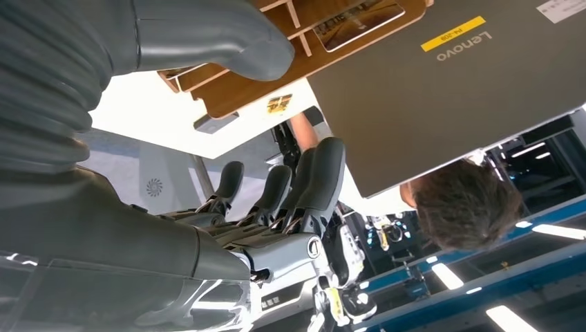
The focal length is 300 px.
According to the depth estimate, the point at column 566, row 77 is two hundred eighty-one millimetres from the camera.
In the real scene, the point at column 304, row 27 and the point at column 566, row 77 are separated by two hundred sixty millimetres, point to point.
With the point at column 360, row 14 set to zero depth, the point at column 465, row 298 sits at three thousand four hundred seventy-eight millimetres.
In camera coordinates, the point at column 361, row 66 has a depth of three hundred seventy-nine millimetres.
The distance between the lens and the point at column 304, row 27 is two hundred eighteen millimetres.
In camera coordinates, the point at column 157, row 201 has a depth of one thousand four hundred sixty-five millimetres.
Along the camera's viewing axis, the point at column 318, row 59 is two hundred forty millimetres out.
